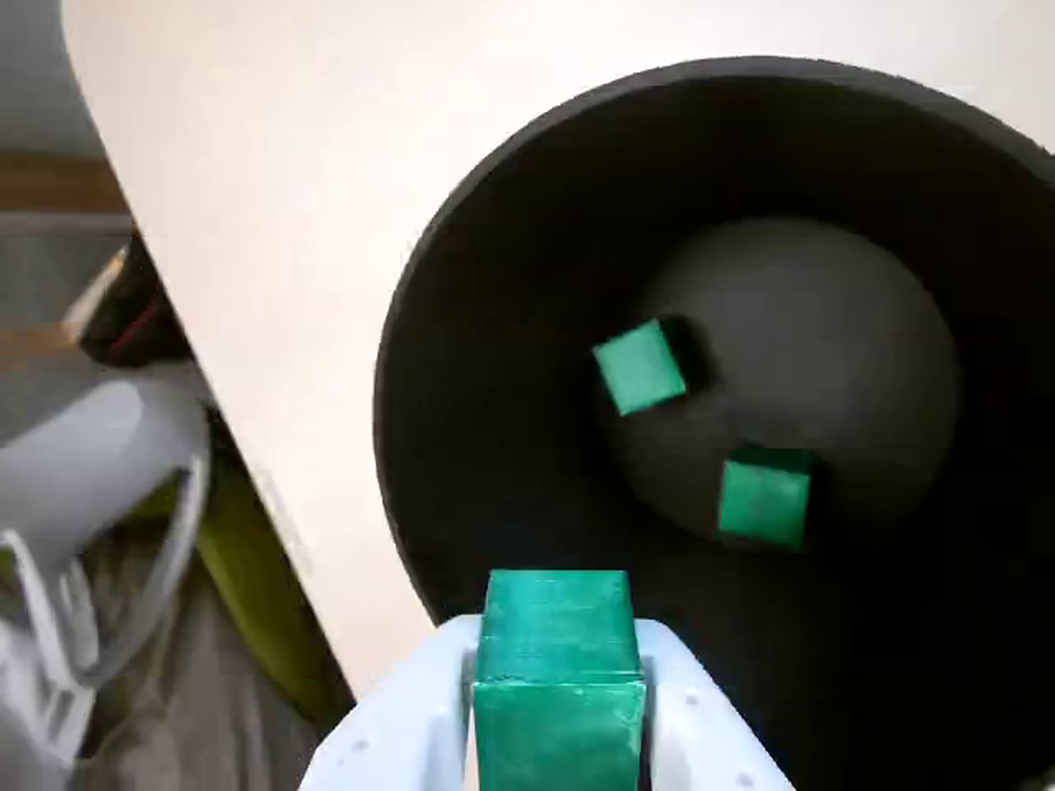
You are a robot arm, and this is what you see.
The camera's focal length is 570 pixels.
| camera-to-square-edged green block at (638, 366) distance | 7 inches |
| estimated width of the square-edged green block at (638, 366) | 1 inch |
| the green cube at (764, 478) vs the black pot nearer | The black pot |
